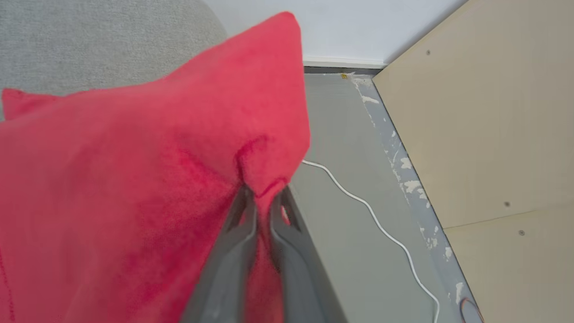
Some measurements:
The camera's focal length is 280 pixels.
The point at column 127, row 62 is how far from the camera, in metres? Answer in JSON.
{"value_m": 0.274}
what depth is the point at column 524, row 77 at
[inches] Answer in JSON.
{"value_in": 23.9}
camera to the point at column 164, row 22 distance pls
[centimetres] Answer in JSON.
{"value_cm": 32.6}
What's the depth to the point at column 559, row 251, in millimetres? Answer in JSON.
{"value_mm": 566}
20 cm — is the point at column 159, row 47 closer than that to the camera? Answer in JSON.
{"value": false}
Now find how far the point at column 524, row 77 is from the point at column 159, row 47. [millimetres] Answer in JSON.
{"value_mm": 701}
